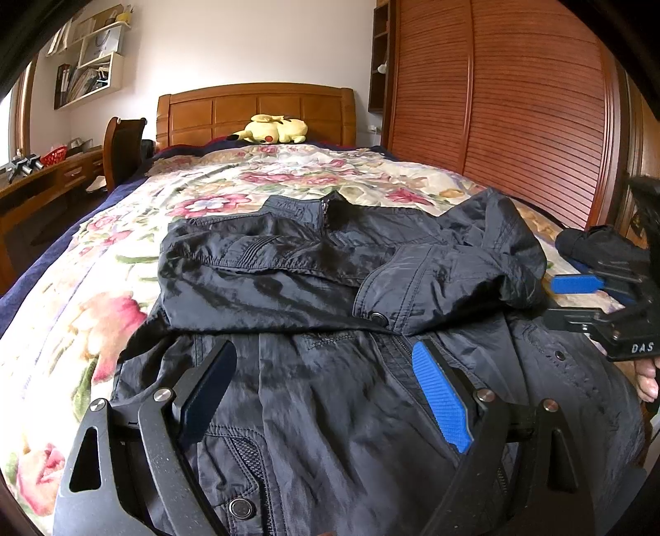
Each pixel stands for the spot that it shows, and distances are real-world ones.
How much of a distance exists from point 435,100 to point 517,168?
23.51 inches

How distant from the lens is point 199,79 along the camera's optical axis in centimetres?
118.0

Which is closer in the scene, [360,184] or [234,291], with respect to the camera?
[234,291]

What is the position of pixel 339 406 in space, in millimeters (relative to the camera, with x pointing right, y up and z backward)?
(11, -86, -155)

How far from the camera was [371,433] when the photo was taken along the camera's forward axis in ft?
0.441

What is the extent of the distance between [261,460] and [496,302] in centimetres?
25.1

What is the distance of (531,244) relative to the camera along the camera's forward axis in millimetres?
224

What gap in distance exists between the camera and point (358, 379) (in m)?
0.174

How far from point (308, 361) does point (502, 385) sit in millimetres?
155

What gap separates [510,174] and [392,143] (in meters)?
0.873

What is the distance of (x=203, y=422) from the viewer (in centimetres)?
6.8

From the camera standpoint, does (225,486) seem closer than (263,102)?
Yes

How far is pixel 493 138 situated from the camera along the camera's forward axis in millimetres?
768

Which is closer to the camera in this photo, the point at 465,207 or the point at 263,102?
the point at 465,207

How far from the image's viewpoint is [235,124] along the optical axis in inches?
54.26

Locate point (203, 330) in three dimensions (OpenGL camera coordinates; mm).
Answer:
(-105, -46, -203)

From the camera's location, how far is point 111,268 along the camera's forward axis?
29.7 cm

